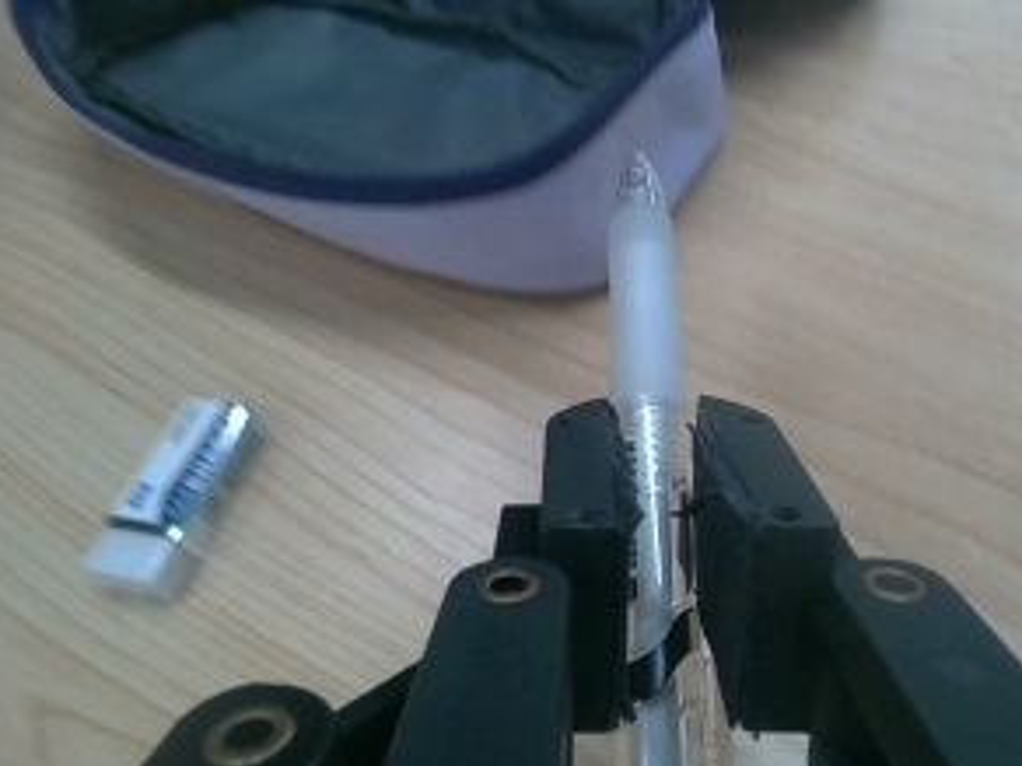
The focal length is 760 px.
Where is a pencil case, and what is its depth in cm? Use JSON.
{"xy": [425, 127], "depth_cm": 23.2}
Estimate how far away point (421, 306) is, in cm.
19.7
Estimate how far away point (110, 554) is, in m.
0.151
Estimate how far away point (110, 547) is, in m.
0.152
